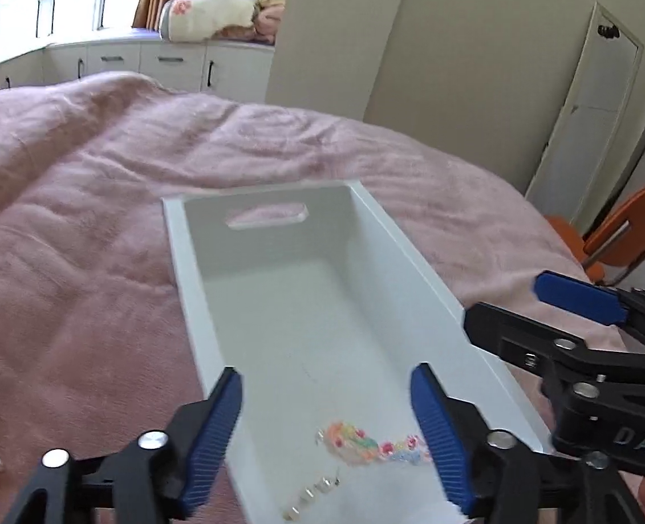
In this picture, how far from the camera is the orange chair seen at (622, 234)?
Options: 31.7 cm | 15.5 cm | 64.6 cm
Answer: 64.6 cm
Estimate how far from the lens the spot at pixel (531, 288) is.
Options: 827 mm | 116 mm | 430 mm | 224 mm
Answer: 430 mm
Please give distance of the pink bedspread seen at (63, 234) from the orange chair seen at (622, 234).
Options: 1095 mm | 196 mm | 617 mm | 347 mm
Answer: 1095 mm
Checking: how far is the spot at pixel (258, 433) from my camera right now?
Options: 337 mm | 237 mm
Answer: 237 mm
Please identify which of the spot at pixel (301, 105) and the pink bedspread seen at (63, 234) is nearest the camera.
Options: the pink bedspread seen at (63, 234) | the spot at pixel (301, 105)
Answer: the pink bedspread seen at (63, 234)
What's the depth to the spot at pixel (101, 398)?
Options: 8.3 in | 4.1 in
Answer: 8.3 in
